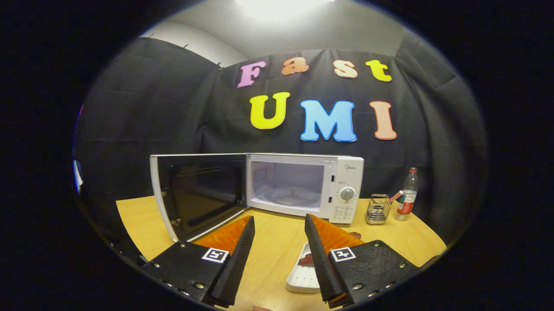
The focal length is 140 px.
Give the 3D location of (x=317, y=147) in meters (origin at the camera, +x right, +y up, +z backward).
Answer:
(0.217, 0.091, -0.830)

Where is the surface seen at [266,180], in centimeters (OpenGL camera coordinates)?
(-6.9, -10.1, -62.2)

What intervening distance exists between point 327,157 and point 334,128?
0.50 m

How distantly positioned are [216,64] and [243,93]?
2.413 feet

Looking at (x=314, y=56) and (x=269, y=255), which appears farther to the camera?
(x=314, y=56)

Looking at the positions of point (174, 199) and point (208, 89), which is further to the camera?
point (208, 89)

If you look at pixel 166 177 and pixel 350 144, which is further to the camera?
pixel 350 144

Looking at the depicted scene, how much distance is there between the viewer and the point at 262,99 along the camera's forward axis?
966 millimetres

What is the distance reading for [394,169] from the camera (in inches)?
25.56

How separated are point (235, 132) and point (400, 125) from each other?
1.17 metres

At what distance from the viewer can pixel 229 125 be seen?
3.440 feet

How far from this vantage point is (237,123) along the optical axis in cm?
102.5

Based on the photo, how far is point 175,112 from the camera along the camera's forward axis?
2.756 ft

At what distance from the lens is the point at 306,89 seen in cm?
86.3

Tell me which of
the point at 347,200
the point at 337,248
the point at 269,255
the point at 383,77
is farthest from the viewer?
the point at 383,77

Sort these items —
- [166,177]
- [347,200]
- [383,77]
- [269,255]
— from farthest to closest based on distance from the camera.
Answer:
1. [383,77]
2. [347,200]
3. [269,255]
4. [166,177]

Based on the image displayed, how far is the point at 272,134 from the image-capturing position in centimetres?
93.2

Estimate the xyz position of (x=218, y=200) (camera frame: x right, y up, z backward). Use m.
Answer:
(-0.184, -0.130, -0.368)

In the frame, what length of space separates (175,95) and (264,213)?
120.9cm

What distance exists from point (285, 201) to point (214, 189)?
0.26 m

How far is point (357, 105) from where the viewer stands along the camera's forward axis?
2.440 ft

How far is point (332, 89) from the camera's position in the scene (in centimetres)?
80.1

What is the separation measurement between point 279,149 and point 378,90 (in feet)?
2.83
